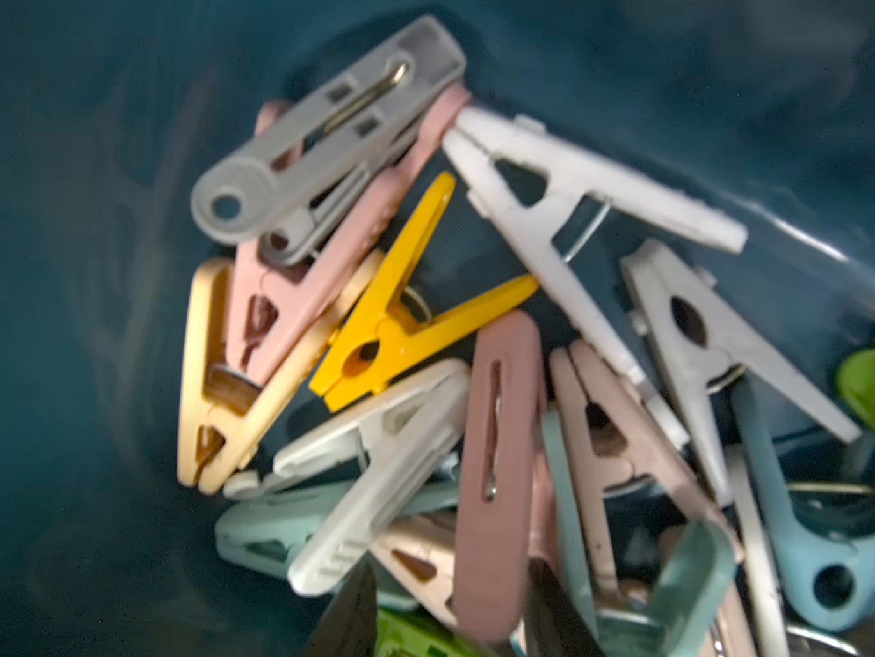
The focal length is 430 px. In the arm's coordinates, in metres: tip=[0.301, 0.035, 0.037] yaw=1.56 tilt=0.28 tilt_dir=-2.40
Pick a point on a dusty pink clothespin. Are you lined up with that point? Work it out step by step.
Dusty pink clothespin: pixel (496, 483)
Spot straight below the gripper: (455, 553)
Error right in the picture ≈ 0.011 m
Error up in the picture ≈ 0.027 m
Picture right, in the arm's axes = (cos(yaw), sin(yaw)) = (cos(1.56), sin(1.56)) = (0.011, 1.000)
Picture up, in the arm's axes = (-sin(yaw), cos(yaw)) = (-1.000, 0.011)
Move = error right * picture right + error up * picture up = 0.011 * (0.011, 1.000) + 0.027 * (-1.000, 0.011) = (-0.027, 0.011) m
Goal = tip + move = (0.301, 0.035) + (-0.027, 0.011) = (0.274, 0.046) m
Distance to move = sqrt((-0.027)^2 + 0.011^2) = 0.029 m
Lined up (within 0.02 m)? 0.029 >= 0.02, so no
